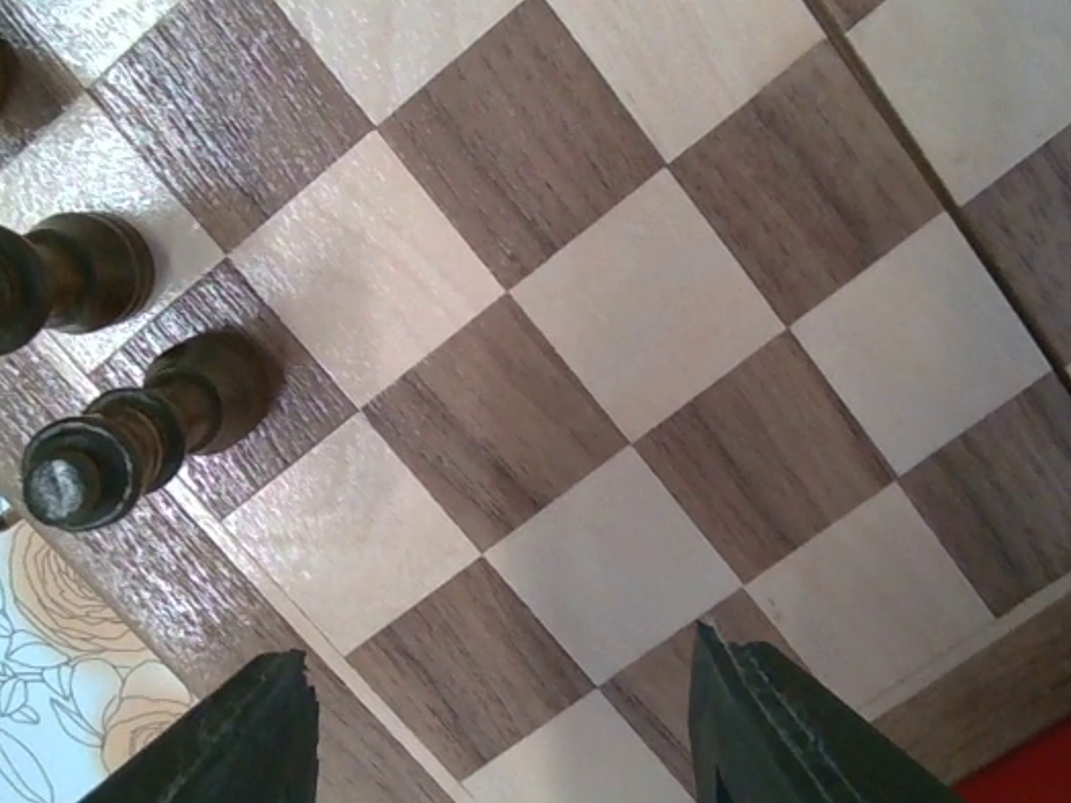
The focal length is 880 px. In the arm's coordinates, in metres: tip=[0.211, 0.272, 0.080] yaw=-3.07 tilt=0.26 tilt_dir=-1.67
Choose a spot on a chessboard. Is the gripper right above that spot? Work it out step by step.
Chessboard: pixel (769, 223)
Where the gripper would land: (513, 541)
Error right in the picture ≈ 0.039 m
Error up in the picture ≈ 0.049 m
Picture right, in the arm's axes = (cos(yaw), sin(yaw)) = (cos(-3.07), sin(-3.07)) = (-0.997, -0.072)
Picture up, in the arm's axes = (-sin(yaw), cos(yaw)) = (0.072, -0.997)
Move = error right * picture right + error up * picture up = 0.039 * (-0.997, -0.072) + 0.049 * (0.072, -0.997) = (-0.035, -0.052) m
Target = tip + move = (0.211, 0.272) + (-0.035, -0.052) = (0.176, 0.220) m
Distance to move = sqrt((-0.035)^2 + (-0.052)^2) = 0.063 m
Lined up (within 0.02 m)? 0.063 >= 0.02, so no
